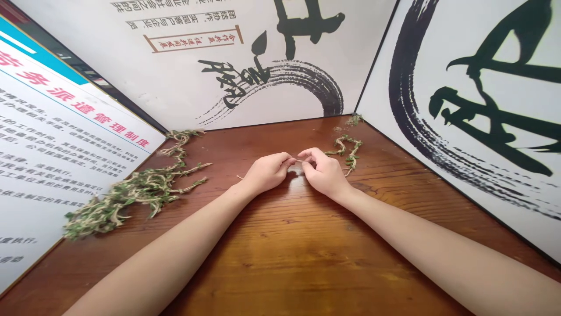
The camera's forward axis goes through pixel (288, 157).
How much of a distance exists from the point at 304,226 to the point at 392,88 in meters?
0.474

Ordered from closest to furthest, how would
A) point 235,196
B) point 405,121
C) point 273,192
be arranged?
point 235,196 → point 273,192 → point 405,121

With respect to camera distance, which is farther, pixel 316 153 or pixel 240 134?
pixel 240 134

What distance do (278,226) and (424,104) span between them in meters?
0.436

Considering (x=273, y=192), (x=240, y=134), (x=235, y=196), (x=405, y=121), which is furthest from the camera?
(x=240, y=134)

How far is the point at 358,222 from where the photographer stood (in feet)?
0.794

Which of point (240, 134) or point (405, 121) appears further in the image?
point (240, 134)

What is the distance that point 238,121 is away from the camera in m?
0.504

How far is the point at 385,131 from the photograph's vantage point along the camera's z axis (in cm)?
41.4

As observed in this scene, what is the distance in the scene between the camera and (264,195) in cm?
30.0

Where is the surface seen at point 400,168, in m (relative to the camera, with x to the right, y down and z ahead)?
(0.266, 0.034, 0.326)

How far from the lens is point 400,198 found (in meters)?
0.273

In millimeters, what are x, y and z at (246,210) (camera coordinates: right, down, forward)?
(-83, 141, 277)

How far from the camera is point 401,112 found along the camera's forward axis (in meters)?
0.342

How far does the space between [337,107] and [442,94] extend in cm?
27.6

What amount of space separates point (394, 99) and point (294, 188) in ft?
1.284

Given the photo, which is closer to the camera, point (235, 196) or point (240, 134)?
point (235, 196)

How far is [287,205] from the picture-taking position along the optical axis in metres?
0.276

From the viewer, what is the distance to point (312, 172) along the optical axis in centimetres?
25.0

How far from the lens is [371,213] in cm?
21.0

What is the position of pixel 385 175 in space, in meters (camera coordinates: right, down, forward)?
(0.220, 0.055, 0.312)

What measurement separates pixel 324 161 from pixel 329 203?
0.113m

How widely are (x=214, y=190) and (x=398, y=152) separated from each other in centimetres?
47.9
